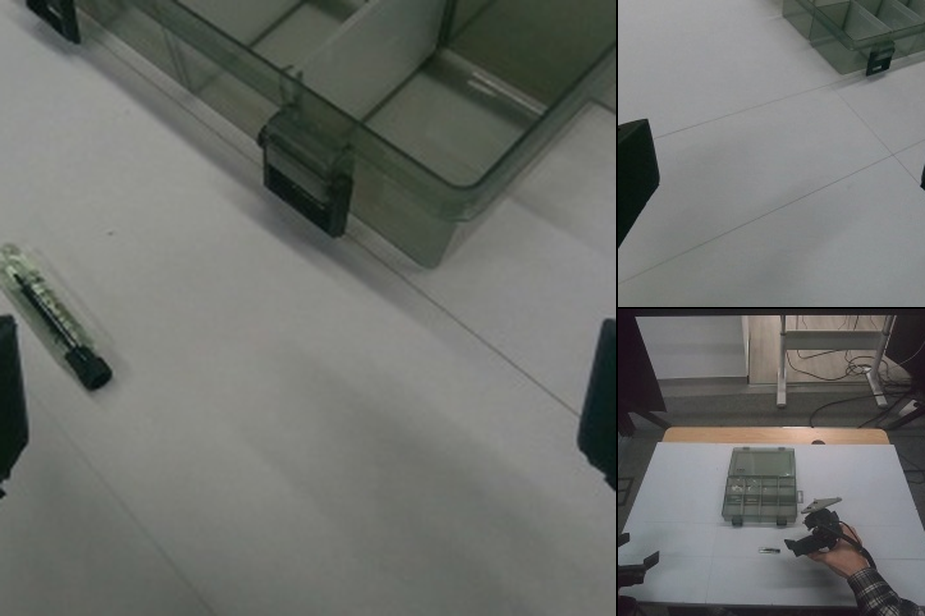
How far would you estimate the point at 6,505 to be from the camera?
0.137 m

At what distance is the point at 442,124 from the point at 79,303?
0.119 metres

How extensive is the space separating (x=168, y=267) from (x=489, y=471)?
0.099 meters

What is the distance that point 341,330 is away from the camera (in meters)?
0.152

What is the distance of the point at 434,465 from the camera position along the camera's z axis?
0.140 m

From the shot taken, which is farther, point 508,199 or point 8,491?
point 508,199

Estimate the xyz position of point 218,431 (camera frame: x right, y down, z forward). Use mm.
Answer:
(-23, 32, 143)

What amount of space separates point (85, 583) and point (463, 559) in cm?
8.9

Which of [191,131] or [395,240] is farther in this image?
[191,131]

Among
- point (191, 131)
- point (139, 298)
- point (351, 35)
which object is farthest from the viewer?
point (191, 131)

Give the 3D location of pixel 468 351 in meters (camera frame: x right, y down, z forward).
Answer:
(0.040, 0.011, 0.150)

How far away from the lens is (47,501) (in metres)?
0.138

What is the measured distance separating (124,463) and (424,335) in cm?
8.4

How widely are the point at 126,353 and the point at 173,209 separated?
0.046 m

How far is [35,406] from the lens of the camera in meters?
0.147

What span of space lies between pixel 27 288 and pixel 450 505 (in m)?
0.124

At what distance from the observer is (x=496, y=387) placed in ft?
0.479

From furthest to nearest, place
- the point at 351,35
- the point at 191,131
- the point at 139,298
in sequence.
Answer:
the point at 191,131 > the point at 139,298 > the point at 351,35

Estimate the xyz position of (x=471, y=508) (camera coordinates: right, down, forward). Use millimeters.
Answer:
(37, 46, 136)

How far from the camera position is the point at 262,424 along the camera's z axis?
0.144 m

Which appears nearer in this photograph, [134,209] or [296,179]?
[296,179]

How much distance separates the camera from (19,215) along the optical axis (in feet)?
0.553

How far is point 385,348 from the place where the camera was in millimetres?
150
